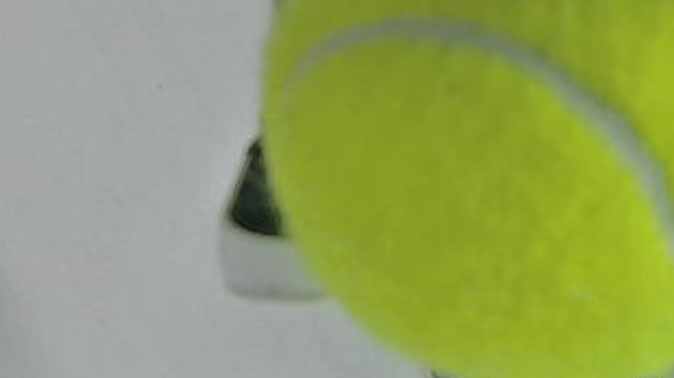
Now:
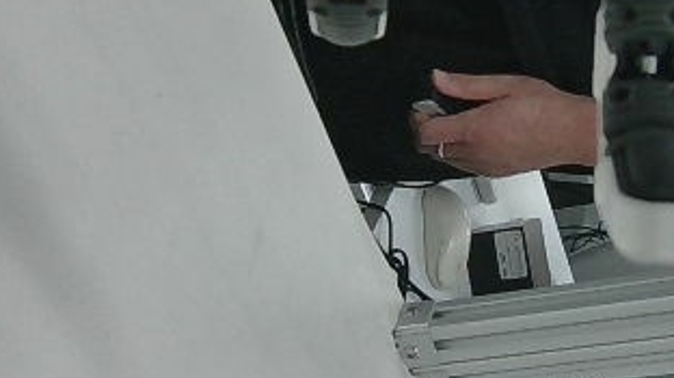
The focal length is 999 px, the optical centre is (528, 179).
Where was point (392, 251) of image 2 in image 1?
hidden
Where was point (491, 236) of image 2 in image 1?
hidden
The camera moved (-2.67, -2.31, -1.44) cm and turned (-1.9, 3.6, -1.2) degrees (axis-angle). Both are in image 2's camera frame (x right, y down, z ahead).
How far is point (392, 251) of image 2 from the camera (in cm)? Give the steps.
Same point in image 1: hidden, so can't triangulate
Depth ≈ 85.8 cm
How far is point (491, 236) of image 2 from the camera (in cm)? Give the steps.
Same point in image 1: hidden, so can't triangulate
Depth ≈ 108.1 cm
